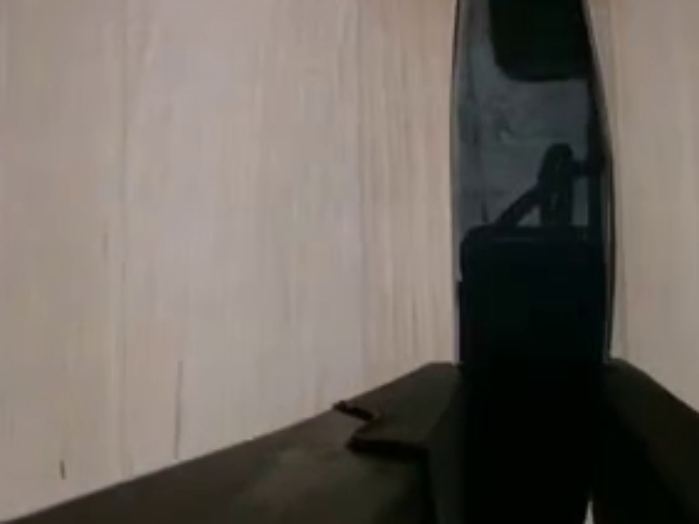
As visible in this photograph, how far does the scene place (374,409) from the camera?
0.089 metres

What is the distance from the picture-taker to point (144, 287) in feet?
0.495

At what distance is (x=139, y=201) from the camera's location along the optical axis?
15.3 centimetres

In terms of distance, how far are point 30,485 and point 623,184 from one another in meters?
0.120

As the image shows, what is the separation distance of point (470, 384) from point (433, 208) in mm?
49

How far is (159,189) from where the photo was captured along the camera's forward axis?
5.98 inches

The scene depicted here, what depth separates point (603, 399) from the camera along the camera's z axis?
0.089m

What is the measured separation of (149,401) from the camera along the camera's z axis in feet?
0.488

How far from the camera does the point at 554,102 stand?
9.5 cm

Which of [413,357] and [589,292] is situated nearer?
[589,292]

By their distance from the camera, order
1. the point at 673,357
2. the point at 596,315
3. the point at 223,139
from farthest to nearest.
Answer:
the point at 223,139, the point at 673,357, the point at 596,315

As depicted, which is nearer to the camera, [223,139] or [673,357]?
[673,357]

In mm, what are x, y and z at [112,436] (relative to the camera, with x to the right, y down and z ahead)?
(-43, 32, 150)

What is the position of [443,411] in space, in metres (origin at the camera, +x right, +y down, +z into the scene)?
(0.010, 0.016, 0.086)

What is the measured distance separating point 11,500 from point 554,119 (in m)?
0.122

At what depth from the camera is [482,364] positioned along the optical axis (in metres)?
0.096

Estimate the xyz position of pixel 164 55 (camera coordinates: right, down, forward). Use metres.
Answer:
(-0.035, -0.039, 0.154)

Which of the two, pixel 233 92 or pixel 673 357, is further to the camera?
pixel 233 92

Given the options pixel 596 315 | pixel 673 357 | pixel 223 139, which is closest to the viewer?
pixel 596 315

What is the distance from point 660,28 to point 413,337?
0.223ft

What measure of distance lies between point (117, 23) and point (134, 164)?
2.8cm

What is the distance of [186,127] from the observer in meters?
0.152

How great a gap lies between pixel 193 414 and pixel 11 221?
0.171 ft
